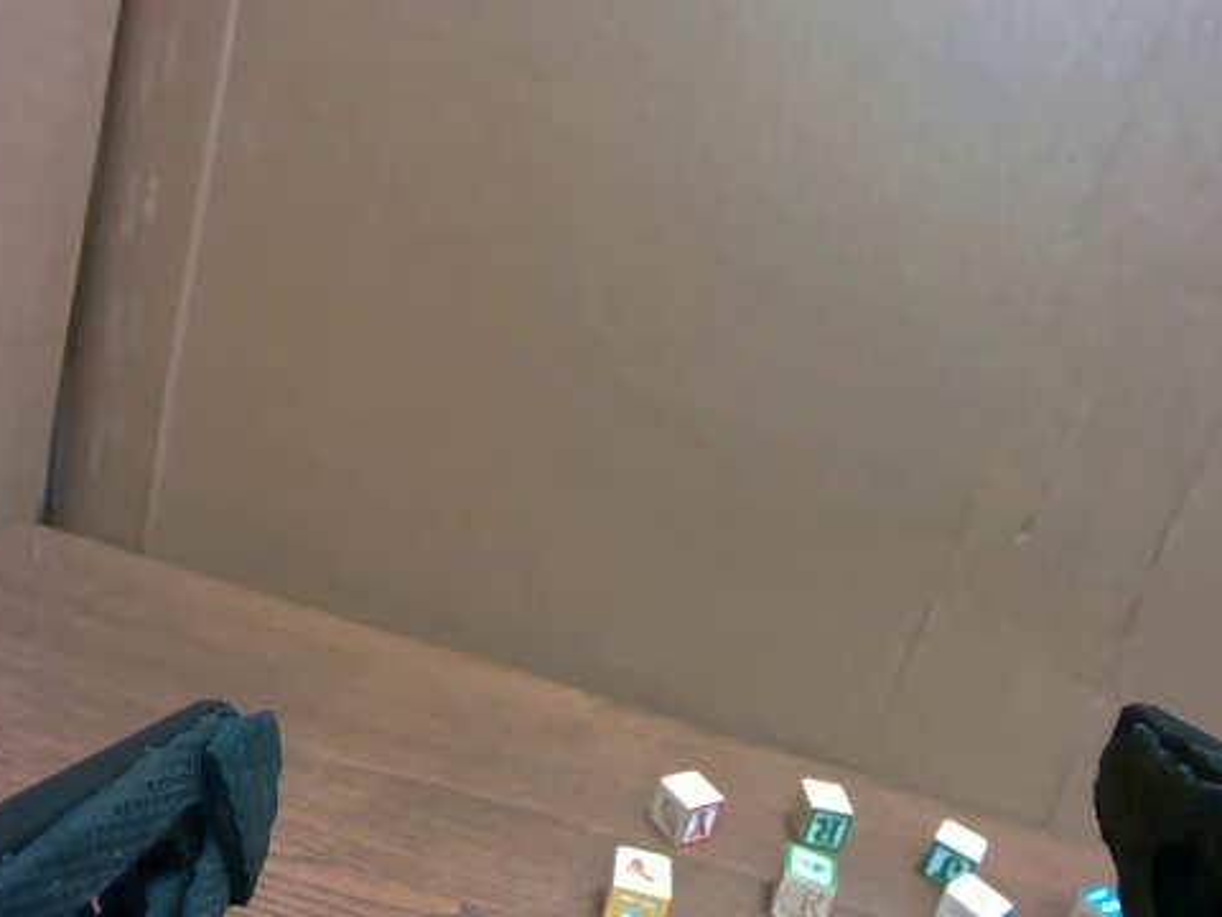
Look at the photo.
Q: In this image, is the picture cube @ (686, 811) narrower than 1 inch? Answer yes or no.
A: No
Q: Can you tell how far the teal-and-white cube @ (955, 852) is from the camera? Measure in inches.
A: 21.0 inches
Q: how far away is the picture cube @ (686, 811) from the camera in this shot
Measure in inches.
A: 19.9 inches
